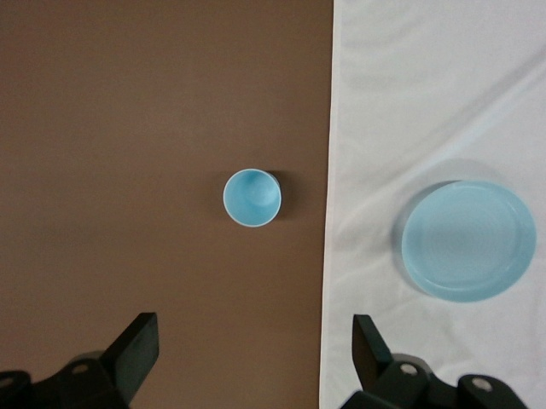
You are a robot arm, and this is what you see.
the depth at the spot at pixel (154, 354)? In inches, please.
It's roughly 5.8 inches from the lens.

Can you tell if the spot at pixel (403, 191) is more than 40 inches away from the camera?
nope

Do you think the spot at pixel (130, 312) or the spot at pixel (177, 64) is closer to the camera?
Looks like the spot at pixel (177, 64).

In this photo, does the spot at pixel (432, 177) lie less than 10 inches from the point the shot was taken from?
nope

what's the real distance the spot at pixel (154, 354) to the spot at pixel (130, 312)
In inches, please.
Around 19.0 inches.

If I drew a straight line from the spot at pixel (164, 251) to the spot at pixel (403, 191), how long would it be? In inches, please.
It's about 15.3 inches.

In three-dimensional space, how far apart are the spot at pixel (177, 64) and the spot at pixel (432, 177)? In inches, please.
roughly 16.1 inches

